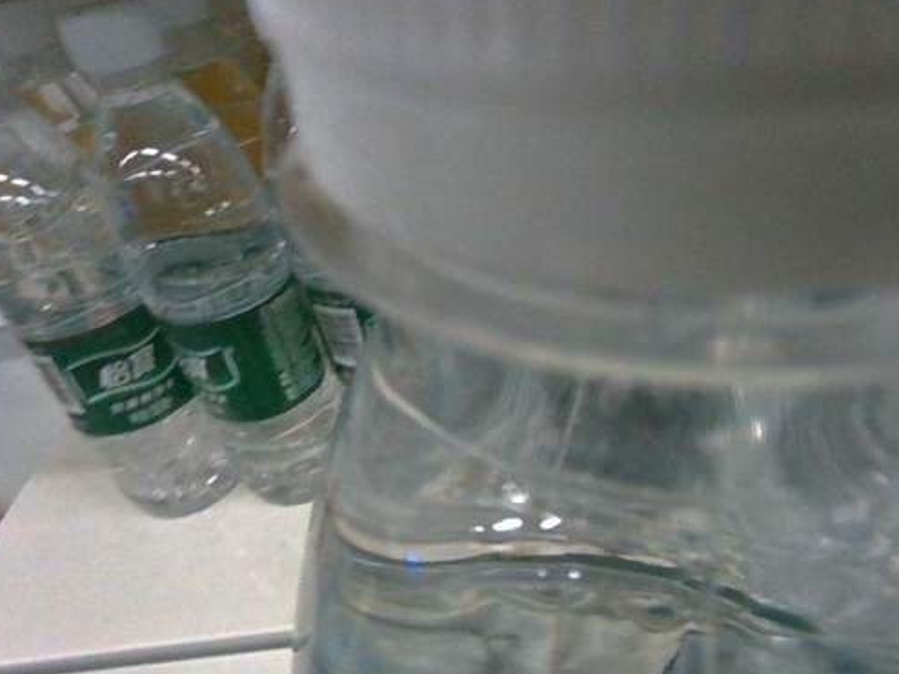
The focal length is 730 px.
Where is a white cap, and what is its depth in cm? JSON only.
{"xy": [111, 37], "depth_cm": 24.5}
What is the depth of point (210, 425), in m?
0.363
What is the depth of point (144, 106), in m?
0.261
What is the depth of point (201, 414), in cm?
35.8
